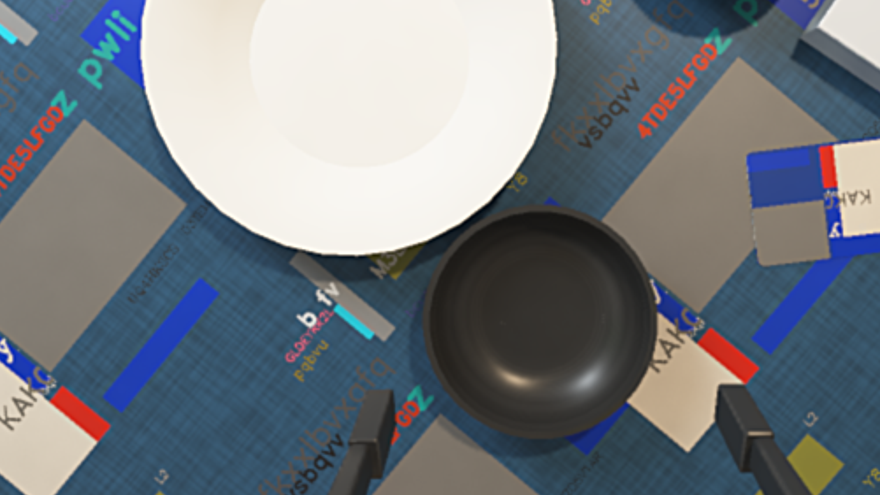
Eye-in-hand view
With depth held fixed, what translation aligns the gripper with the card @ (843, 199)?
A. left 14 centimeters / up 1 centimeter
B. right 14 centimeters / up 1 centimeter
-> B.
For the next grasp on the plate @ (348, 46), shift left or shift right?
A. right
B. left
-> B.
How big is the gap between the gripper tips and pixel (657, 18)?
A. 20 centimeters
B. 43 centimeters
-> A.
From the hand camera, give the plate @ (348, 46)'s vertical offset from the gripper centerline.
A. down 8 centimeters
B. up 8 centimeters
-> B.
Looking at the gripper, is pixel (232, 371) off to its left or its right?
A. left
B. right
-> A.
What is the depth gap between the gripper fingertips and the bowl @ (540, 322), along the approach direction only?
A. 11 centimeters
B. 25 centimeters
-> A.
